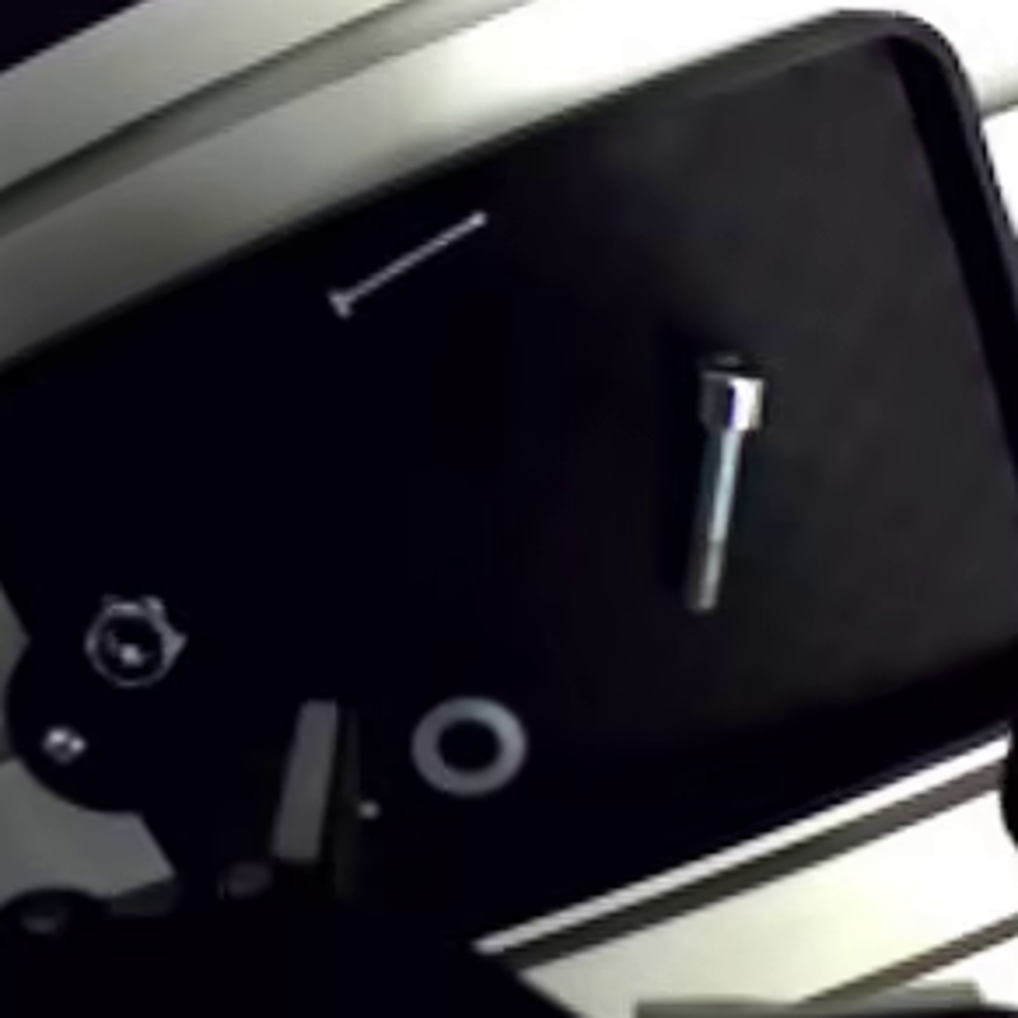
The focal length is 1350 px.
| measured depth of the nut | 10.2 inches. |
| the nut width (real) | 0.7 inches. |
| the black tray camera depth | 9.5 inches. |
